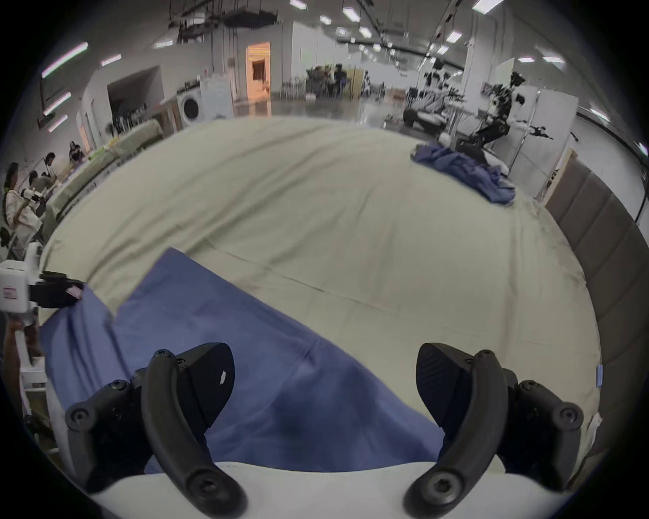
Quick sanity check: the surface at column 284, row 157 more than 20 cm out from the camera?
yes

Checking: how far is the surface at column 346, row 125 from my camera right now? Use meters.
0.631 m

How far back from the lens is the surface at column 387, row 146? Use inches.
19.6 in

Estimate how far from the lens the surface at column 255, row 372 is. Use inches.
5.2 in

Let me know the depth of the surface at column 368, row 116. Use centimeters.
317.7 cm

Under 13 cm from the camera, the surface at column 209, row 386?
yes

